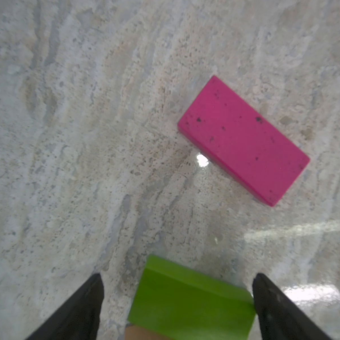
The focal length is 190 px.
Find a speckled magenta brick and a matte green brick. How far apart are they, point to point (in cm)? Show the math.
Speckled magenta brick: at (244, 140), depth ≈ 9.1 cm
Matte green brick: at (191, 299), depth ≈ 9.0 cm
Difference in the image plane ≈ 7.5 cm
Depth difference = 9.1 − 9.0 = 0.1 cm
Distance = √(difference in the image plane² + depth difference²) = √(7.5² + 0.1²) = 7.5 cm
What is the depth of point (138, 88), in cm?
10.5
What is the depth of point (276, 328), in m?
0.076
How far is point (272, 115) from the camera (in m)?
0.105
